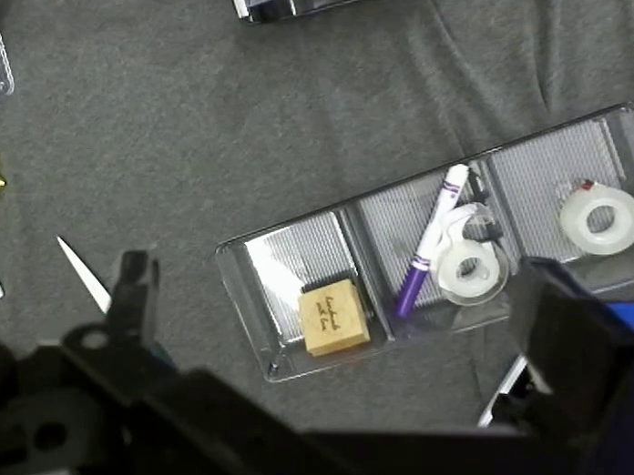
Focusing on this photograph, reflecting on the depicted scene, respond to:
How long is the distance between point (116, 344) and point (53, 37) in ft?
1.820

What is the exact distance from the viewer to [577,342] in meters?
0.145

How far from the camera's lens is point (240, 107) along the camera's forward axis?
1.918ft

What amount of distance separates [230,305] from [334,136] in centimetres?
18.4

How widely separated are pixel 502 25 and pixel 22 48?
423mm

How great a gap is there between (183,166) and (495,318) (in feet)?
0.991

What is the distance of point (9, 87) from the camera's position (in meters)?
0.597

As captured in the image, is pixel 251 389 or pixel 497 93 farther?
pixel 251 389

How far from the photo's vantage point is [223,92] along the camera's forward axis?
0.583 meters

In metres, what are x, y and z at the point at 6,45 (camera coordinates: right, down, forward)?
(-0.291, -0.182, 0.589)

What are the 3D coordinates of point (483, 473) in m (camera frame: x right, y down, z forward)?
(0.021, 0.031, 0.094)

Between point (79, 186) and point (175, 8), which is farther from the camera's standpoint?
point (79, 186)

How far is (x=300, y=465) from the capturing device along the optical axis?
81 millimetres

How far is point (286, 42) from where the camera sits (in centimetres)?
56.9

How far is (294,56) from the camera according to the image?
57.1 cm

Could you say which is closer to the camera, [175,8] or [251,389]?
[175,8]

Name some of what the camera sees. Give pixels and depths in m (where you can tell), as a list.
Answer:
- clear case (292,244)
- purple marker (431,244): 0.588 m
- small wooden block (333,318): 0.577 m

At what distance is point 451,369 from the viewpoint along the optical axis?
621 millimetres
